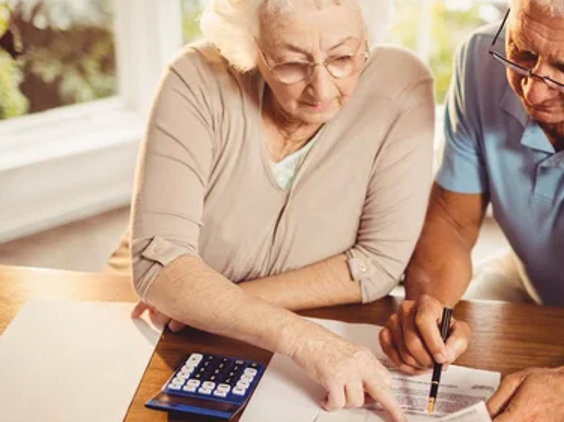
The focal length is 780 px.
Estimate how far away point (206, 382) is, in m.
1.173
